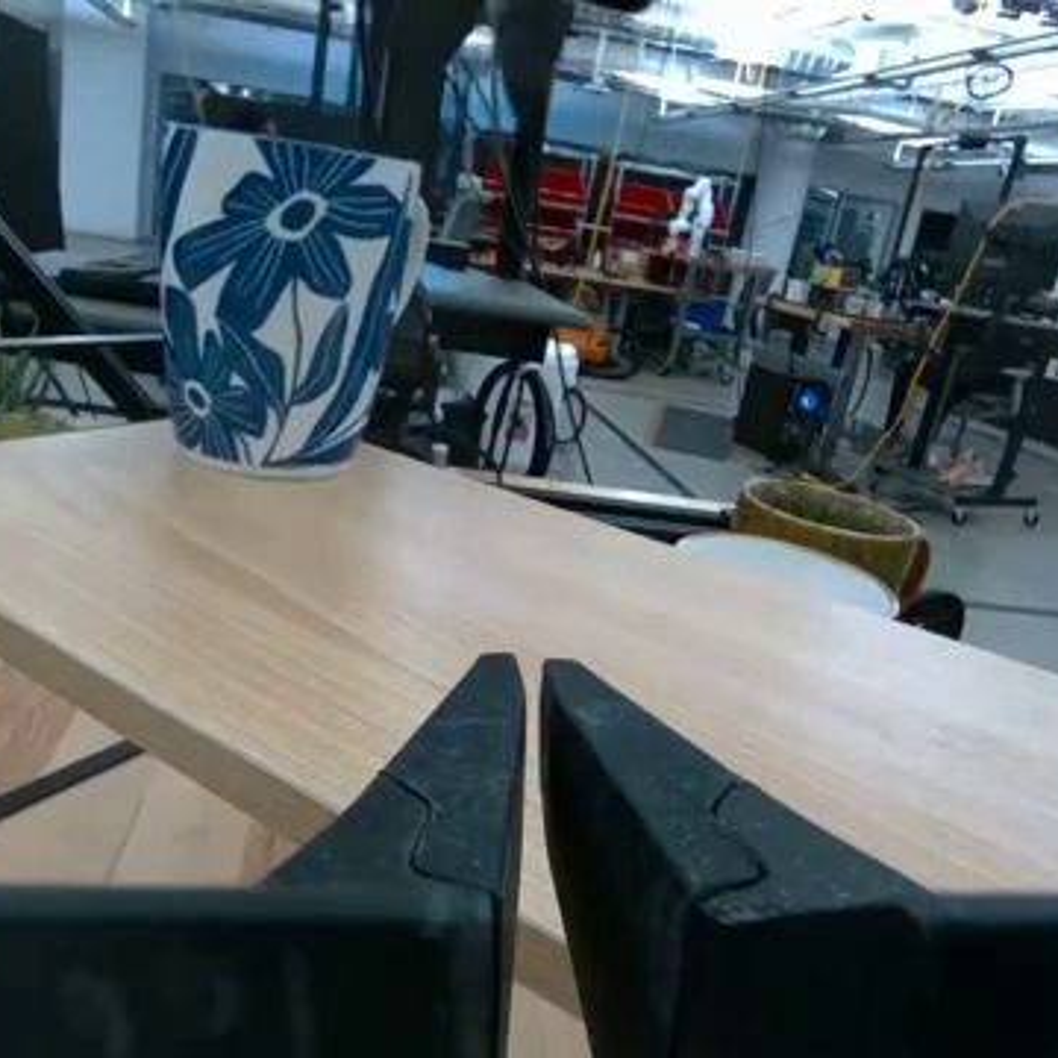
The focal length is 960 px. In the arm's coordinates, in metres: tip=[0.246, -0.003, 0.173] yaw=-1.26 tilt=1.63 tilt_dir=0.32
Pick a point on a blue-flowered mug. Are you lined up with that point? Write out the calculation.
Blue-flowered mug: pixel (292, 221)
Going straight down, the gripper lands: below the image
Offset right in the image ≈ -0.062 m
Offset up in the image ≈ 0.207 m
Image right, in the arm's axes = (cos(yaw), sin(yaw)) = (cos(-1.26), sin(-1.26)) = (0.306, -0.952)
Image up, in the arm's axes = (-sin(yaw), cos(yaw)) = (0.952, 0.306)
Move = offset right · image right + offset up · image up = -0.062 · (0.306, -0.952) + 0.207 · (0.952, 0.306) = (0.178, 0.122) m
New position = tip + move = (0.246, -0.003) + (0.178, 0.122) = (0.424, 0.119) m
Distance to move = √(0.178² + 0.122²) = 0.216 m
Lined up (within 0.02 m)? 0.216 ≥ 0.02, so no
